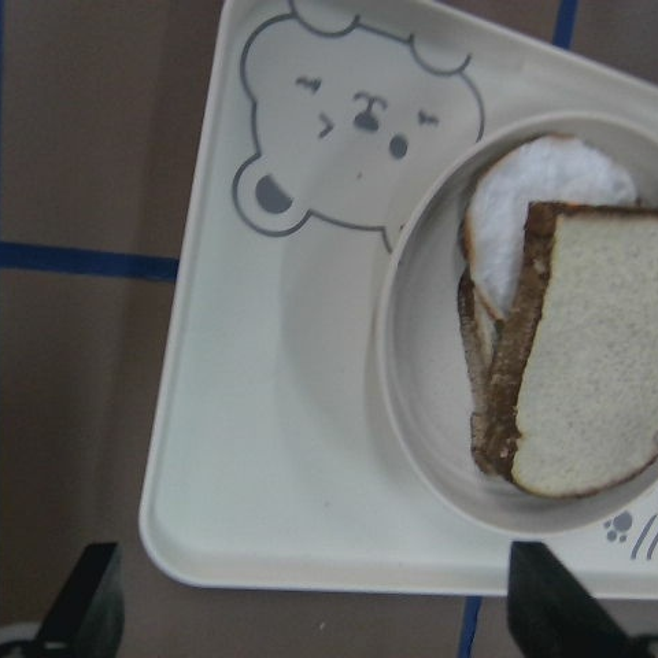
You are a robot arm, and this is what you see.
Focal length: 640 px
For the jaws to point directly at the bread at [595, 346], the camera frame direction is up.
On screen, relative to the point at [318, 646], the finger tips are higher.
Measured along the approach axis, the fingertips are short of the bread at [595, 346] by 129 millimetres.
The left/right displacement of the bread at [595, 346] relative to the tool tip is 136 millimetres right.
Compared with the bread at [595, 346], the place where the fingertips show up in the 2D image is lower.
